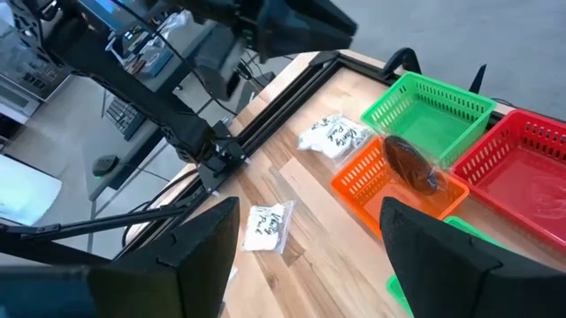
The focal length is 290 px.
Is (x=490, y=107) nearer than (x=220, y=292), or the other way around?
(x=220, y=292)

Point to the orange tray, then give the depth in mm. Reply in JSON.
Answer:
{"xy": [376, 180], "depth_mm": 454}

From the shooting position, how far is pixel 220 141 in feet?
2.233

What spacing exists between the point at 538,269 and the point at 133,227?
874 millimetres

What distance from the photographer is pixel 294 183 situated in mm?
556

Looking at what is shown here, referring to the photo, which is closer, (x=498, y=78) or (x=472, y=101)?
(x=472, y=101)

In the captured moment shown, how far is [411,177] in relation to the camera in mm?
396

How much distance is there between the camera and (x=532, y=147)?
35.6cm

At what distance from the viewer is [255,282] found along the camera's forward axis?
48.4 cm

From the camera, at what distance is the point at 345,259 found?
1.381 feet

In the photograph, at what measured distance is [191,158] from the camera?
2.059ft

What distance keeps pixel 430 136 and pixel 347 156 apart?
0.446 feet

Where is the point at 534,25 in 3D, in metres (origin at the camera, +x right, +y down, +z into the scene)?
(1.210, -0.649, 1.371)

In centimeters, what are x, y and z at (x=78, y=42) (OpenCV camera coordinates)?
(-31.6, -18.1, 43.8)

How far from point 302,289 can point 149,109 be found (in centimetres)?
41.3

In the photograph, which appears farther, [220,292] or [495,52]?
[495,52]

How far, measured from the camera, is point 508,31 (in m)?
1.432

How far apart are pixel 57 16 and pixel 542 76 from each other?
1.662m
